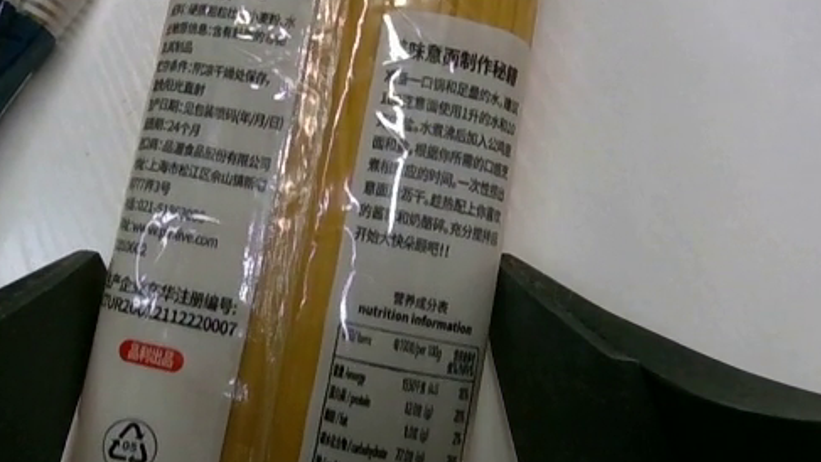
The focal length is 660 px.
The camera depth at the spaghetti pack at (280,388) is 12 centimetres.
